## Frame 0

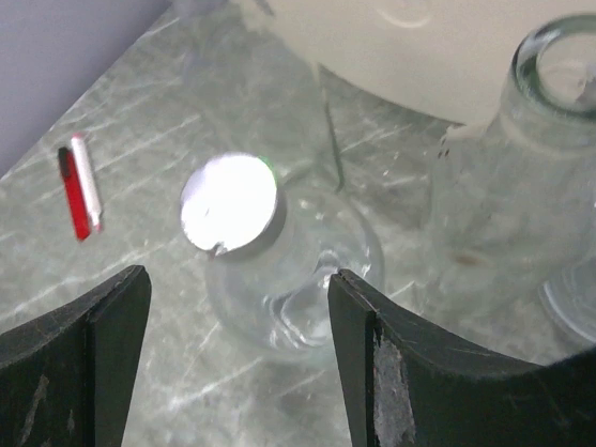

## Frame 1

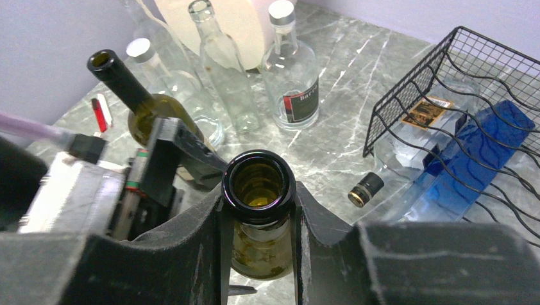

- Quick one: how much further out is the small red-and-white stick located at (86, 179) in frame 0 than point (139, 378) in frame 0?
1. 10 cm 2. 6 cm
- 2. 6 cm
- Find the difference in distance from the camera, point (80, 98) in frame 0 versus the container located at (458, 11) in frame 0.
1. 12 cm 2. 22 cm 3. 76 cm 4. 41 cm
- 2. 22 cm
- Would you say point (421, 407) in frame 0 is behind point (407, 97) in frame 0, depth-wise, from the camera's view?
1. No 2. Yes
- 1. No
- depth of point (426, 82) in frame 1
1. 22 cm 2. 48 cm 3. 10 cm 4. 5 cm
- 2. 48 cm
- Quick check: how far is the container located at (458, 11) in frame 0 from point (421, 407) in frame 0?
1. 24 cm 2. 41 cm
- 1. 24 cm
